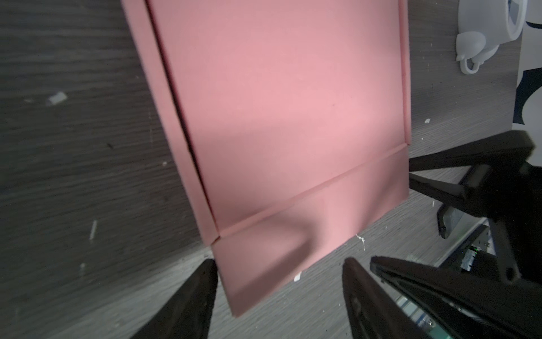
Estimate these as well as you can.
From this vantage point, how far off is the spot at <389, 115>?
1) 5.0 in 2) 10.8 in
1
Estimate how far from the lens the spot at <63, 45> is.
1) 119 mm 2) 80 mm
2
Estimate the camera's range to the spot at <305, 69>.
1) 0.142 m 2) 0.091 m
2
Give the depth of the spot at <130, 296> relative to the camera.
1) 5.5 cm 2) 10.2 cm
2
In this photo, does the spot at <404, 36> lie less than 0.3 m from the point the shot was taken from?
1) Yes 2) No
1
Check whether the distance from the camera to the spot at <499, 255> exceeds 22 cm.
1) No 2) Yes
1
